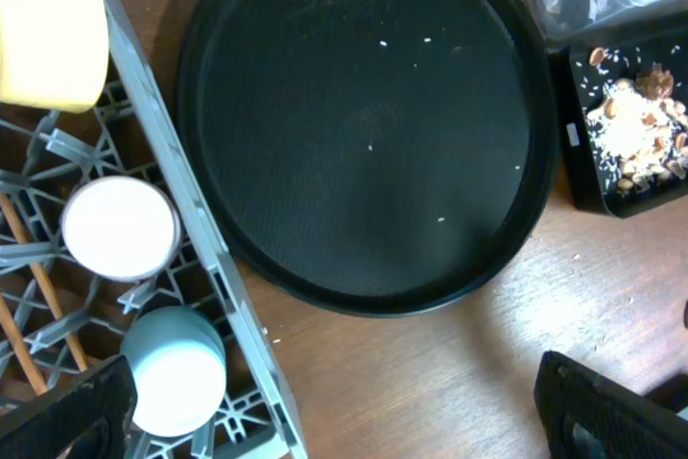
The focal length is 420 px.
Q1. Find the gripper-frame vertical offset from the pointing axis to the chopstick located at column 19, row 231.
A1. down 58 millimeters

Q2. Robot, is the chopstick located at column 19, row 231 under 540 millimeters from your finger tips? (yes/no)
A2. yes

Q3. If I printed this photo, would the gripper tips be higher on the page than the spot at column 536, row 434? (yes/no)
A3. yes

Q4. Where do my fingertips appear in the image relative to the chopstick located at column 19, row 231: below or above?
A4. below

